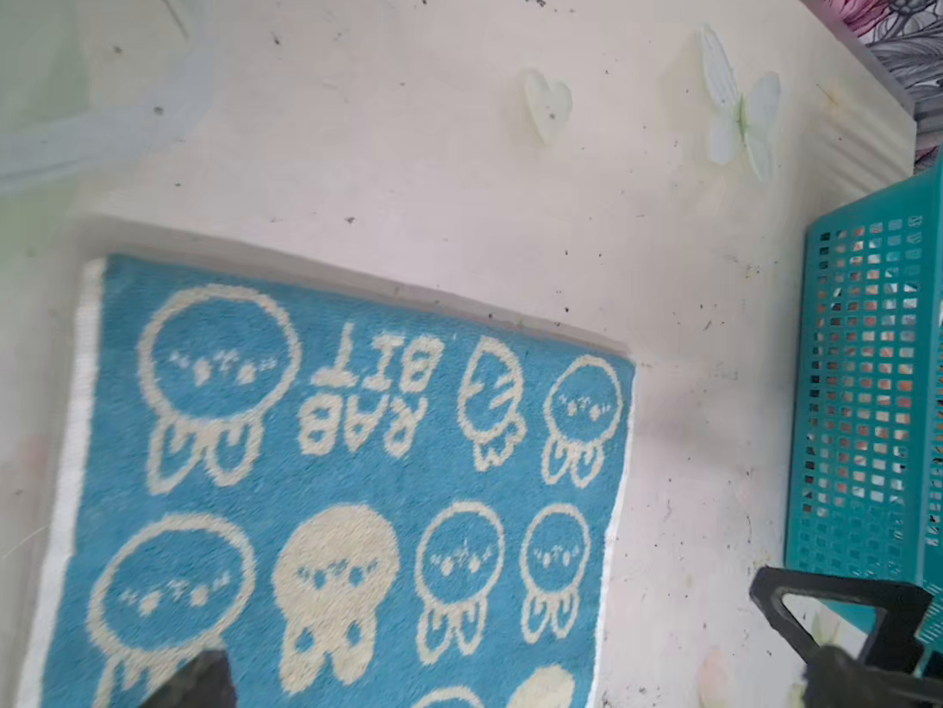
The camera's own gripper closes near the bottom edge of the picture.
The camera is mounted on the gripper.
What's the left-right separation from the fingertips to the blue basket located at (908, 383)? Measure in inches. Roughly is fine. Number only. Positive means right. +10
